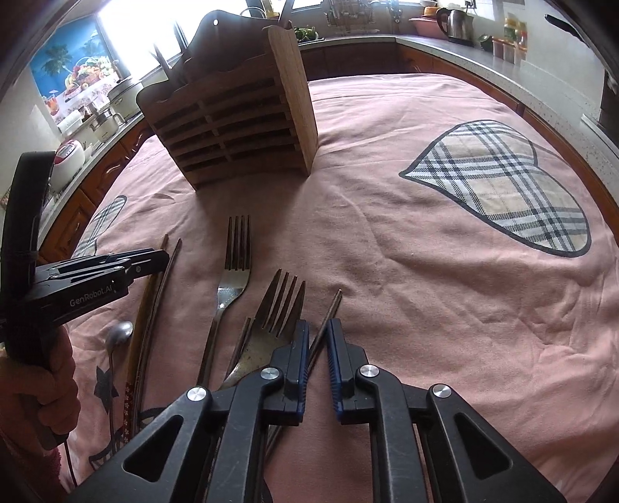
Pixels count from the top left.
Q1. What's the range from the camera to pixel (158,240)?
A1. ~8.1 in

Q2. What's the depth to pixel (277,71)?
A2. ~4.9 in

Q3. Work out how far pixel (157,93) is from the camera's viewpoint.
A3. ~5.6 in

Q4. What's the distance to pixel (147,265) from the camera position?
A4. ~6.0 in

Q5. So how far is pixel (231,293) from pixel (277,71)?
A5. ~6.3 in

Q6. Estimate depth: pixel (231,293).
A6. ~6.0 in

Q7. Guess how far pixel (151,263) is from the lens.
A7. ~6.3 in

